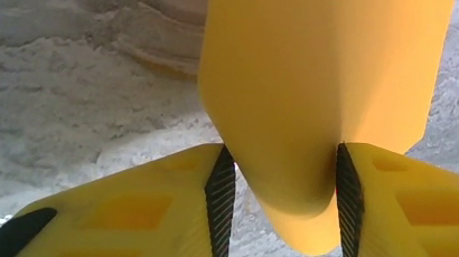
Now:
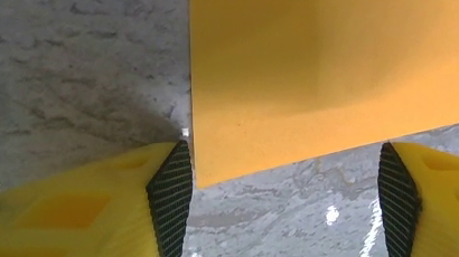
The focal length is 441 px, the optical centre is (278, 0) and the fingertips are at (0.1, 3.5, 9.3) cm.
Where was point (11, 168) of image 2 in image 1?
out of view
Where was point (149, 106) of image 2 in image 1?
[75, 153]
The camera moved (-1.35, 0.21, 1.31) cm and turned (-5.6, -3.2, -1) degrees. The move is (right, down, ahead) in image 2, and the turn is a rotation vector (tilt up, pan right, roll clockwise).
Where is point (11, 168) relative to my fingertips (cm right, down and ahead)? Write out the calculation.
Same point in image 1: out of view, so can't triangulate
Depth by eye ≈ 7.8 cm
Right of the camera = (x − centre x) × depth ÷ focal length = (11 − 278) × 7.8 ÷ 441 = -4.7 cm
Down from the camera = (y − centre y) × depth ÷ focal length = (168 − 0) × 7.8 ÷ 441 = 3.0 cm
From the fingertips = (right, down, depth) − fingertips = (-4.7, 3.0, 7.8) − (0.1, 3.5, 9.3) = (-4.8, -0.5, -1.5) cm
Between the fingers? maybe
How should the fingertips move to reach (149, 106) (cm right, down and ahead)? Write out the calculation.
Same point in image 1: (75, 153)
Lens distortion: small
With the camera's turn undone = (75, 153) rotated by (5.6, 3.2, 1) degrees = (107, 100)
Shift in x = 107 − 149 = -42 px
Pixels from centre = 107 − 278 = -171 px
Depth = (focal length × move right − pixels from centre × move ahead) ÷ shift = (441 × (-1.35) − (-171) × 1.31) ÷ (-42) = (-595.35 − (-224.01)) ÷ (-42) = -371.34 ÷ (-42) = 8.8 cm
Right of the camera = (x − centre x) × depth ÷ focal length = (149 − 278) × 8.8 ÷ 441 = -2.6 cm
Down from the camera = (y − centre y) × depth ÷ focal length = (106 − 0) × 8.8 ÷ 441 = 2.1 cm
From the fingertips = (right, down, depth) − fingertips = (-2.6, 2.1, 8.8) − (0.1, 3.5, 9.3) = (-2.7, -1.4, -0.5) cm
Between the fingers? maybe
